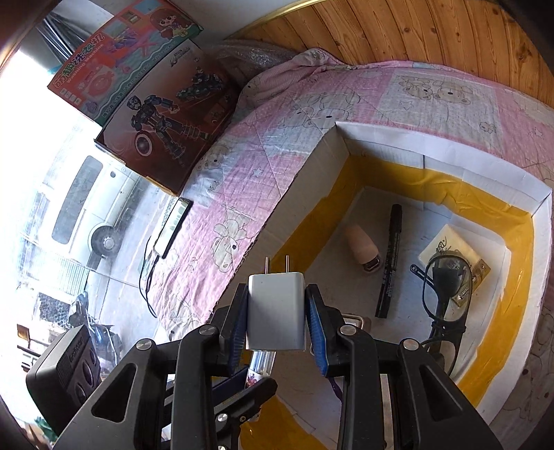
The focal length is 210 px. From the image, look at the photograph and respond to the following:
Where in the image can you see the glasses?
[447,287]

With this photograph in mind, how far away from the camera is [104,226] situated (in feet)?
10.981

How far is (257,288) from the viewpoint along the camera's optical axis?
0.111 meters

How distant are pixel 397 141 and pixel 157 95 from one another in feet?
2.068

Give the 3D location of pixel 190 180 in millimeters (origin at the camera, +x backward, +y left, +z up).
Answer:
(-579, 253, 161)

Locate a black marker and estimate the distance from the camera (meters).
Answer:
(390,270), 0.206 meters

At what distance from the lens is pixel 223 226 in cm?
41.1

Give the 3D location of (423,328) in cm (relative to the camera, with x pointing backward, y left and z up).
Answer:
(-16.9, -15.3, -9.8)

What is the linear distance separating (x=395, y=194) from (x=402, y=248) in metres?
0.066

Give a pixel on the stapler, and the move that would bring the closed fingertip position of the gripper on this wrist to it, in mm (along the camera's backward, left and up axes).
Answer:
(364, 248), offset (-79, -89, 23)

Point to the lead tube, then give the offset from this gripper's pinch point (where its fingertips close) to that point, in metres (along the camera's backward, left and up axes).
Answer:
[261,369], offset (-0.007, 0.012, -0.063)

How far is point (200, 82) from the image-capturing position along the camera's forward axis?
0.521 metres

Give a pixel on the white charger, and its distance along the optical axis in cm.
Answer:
[276,312], 10.3 cm

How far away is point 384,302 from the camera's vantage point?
19.8 cm

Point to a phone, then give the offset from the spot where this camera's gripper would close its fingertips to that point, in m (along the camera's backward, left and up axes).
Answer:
(172, 227), offset (-0.412, 0.290, 0.058)

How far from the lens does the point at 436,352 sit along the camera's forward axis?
0.456 ft

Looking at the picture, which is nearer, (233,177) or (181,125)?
(233,177)

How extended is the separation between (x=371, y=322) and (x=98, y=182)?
4.775m

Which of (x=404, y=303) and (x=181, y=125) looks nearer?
(x=404, y=303)

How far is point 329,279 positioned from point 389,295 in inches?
3.10

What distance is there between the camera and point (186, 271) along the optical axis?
0.426 metres

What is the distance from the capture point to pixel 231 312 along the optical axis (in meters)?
0.092

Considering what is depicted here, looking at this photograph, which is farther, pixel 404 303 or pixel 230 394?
pixel 404 303
